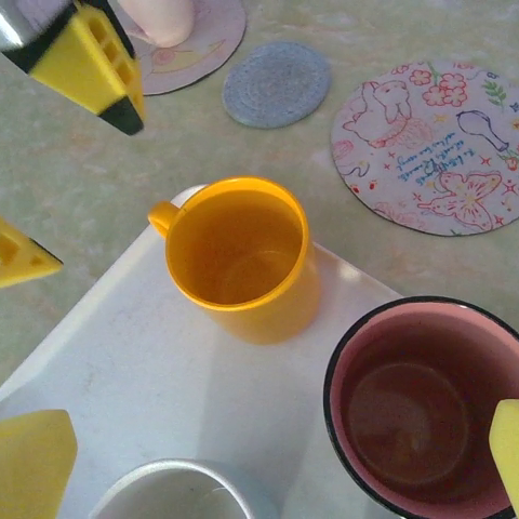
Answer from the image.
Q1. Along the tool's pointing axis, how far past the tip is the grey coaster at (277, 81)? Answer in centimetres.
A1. 37.2 centimeters

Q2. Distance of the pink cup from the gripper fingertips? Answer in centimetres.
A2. 20.3 centimeters

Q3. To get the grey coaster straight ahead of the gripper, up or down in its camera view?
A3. up

